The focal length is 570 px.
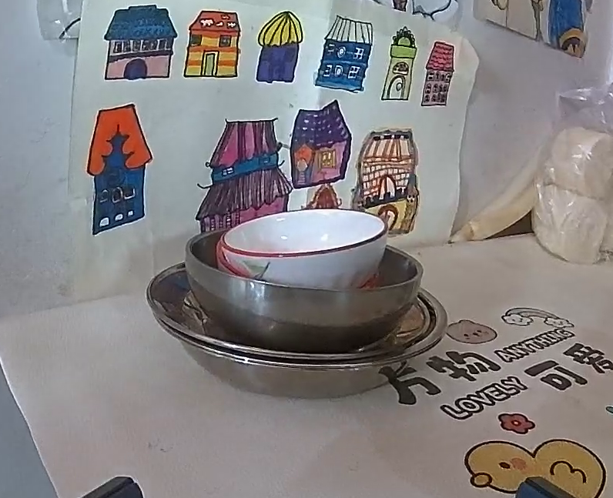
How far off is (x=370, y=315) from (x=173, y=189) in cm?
18.1

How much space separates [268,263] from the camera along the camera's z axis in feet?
0.905

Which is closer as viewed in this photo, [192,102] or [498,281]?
[192,102]

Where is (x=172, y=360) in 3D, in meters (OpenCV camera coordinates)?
(-0.073, 0.059, 0.304)

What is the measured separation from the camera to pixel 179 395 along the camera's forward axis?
0.901 feet

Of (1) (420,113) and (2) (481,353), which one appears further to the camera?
(1) (420,113)

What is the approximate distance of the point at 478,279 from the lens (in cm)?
48.6

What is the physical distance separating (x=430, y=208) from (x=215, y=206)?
229 mm

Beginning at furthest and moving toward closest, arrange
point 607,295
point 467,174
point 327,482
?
point 467,174, point 607,295, point 327,482

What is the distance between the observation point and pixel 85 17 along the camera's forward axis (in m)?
0.315

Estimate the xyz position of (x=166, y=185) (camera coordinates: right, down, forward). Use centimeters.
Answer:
(-9.4, -4.5, 38.4)

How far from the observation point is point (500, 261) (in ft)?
1.778

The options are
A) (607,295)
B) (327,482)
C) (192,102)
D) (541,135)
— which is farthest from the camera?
(541,135)

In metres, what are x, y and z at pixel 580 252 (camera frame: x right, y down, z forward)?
(0.292, -0.005, 0.571)

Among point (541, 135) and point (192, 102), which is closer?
point (192, 102)

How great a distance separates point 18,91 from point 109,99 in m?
0.060

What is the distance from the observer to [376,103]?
1.577 feet

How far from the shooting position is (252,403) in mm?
273

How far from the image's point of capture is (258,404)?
27.2 cm

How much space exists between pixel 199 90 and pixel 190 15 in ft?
0.173

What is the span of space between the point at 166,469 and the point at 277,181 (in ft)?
0.864

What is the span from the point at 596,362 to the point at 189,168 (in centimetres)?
30.6

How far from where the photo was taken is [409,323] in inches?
12.30
